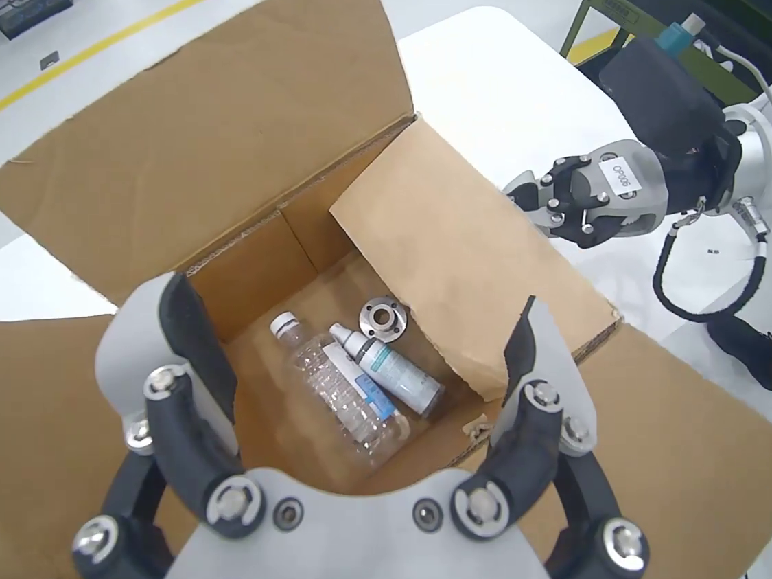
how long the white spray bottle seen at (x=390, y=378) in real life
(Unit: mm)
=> approx. 133 millimeters
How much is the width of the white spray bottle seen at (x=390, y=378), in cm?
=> approx. 3.6 centimeters
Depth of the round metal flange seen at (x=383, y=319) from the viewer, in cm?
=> approx. 36.7 centimeters
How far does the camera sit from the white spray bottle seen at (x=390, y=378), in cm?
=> approx. 32.8 centimeters
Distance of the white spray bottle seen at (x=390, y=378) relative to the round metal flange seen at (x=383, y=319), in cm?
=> approx. 6.8 centimeters
